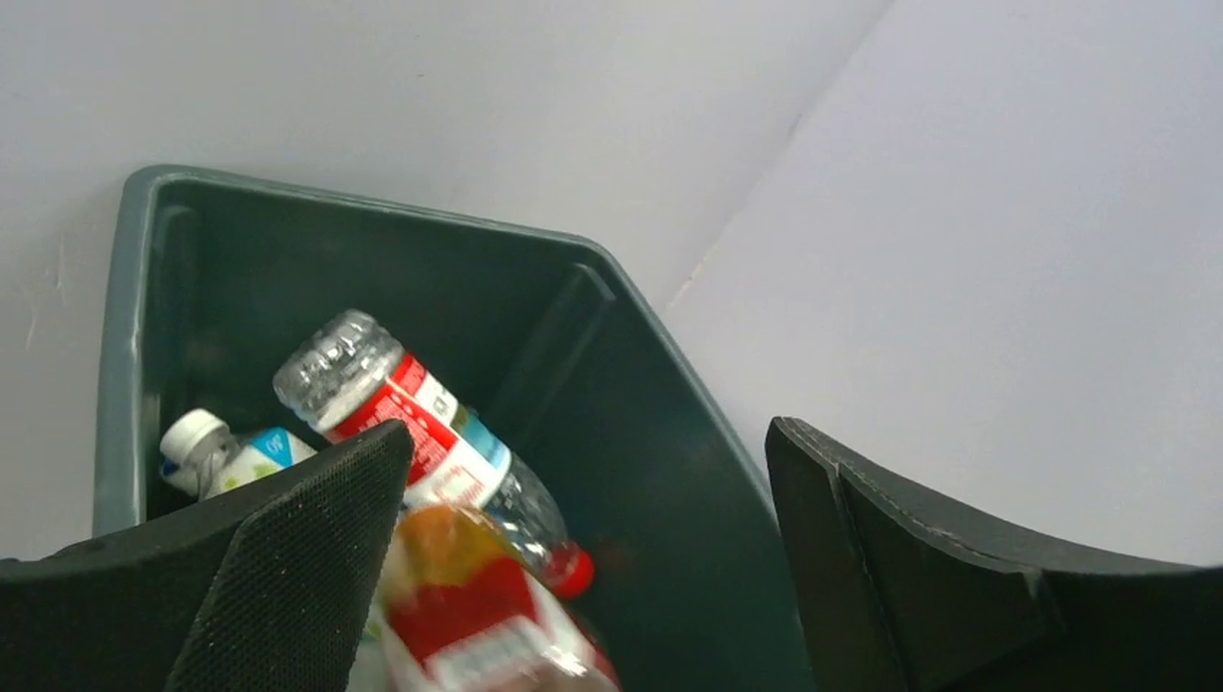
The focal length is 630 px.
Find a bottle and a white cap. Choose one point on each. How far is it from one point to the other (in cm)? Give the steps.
Bottle: pixel (349, 382), depth: about 31.8 cm
White cap: pixel (196, 424), depth: about 33.4 cm
Gap in the image plane: about 9.3 cm
Depth gap = 33.4 - 31.8 = 1.6 cm
Total distance = sqrt(gap in the image plane^2 + depth gap^2) = sqrt(9.3^2 + 1.6^2) = 9.4 cm
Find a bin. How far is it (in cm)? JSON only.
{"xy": [248, 255], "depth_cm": 32.2}
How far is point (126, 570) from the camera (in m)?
0.063
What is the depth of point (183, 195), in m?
0.278
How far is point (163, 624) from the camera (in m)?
0.067
